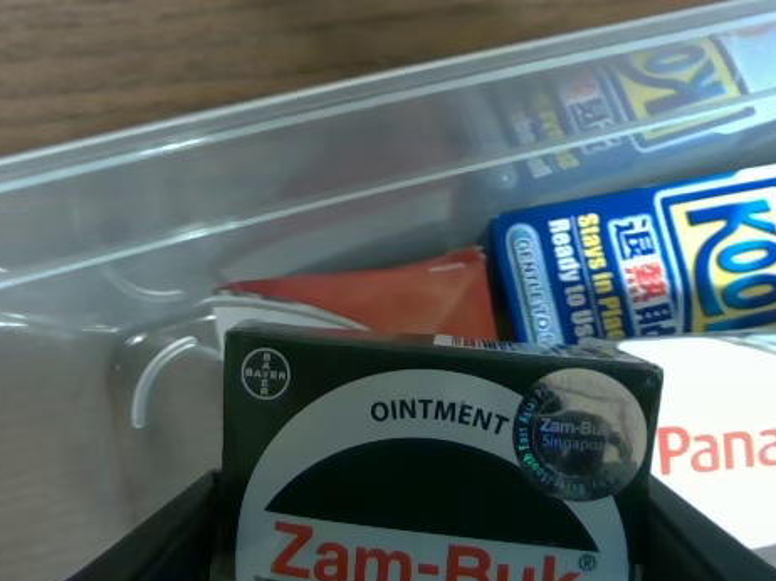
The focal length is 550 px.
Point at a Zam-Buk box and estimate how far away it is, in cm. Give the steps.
Position in the image: (435, 455)
Opposite edges: (222, 462), (646, 484)
Size in pixels = √((646 - 222)² + (484 - 462)²) = 425 px
True size ≈ 6.0 cm
Depth = focal length × true size / size in pixels = 550 × 6.0 / 425 = 7.8 cm
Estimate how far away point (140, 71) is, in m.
0.182
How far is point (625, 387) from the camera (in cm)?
7.5
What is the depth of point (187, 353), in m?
0.169
